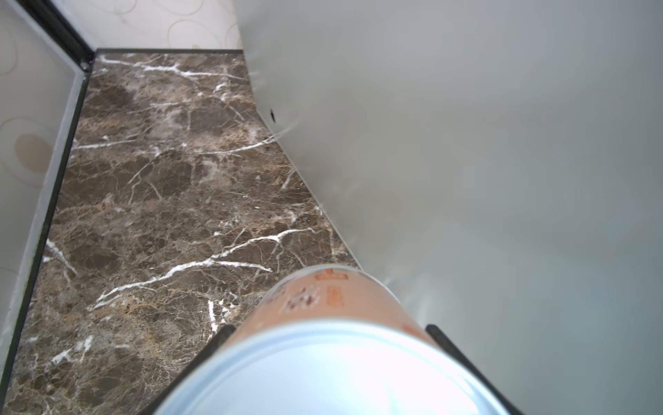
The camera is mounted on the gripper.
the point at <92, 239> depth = 13.1 inches
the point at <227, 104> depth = 17.0 inches
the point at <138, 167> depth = 14.8 inches
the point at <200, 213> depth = 14.2 inches
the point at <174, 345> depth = 11.9 inches
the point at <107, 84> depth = 16.6 inches
